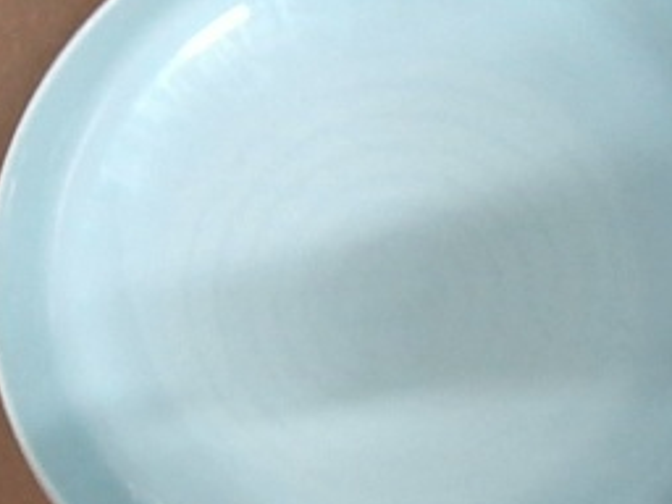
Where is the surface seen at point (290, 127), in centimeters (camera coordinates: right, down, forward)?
(-1.0, -2.7, 22.2)

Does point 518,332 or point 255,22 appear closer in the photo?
point 255,22

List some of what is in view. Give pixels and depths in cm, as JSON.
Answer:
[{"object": "light blue plate", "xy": [423, 245], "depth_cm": 23.1}]

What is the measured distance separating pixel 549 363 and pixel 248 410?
2.85 inches

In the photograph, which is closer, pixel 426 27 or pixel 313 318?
pixel 426 27

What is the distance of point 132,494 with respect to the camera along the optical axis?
247 mm

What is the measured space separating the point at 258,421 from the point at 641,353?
0.301 ft

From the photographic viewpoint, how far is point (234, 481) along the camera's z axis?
24.9 cm

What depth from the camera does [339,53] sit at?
21.7cm

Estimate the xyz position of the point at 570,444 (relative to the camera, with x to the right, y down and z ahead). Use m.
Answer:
(0.057, 0.047, 0.246)

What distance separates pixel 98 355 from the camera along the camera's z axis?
23.7cm

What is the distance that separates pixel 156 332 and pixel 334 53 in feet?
0.250

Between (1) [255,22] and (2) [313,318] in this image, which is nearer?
(1) [255,22]

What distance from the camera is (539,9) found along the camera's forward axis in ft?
0.693

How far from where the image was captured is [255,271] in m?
0.232

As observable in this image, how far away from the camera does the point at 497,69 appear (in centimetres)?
21.7

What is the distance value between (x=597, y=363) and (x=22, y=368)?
0.437 ft

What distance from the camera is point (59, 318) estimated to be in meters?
0.233
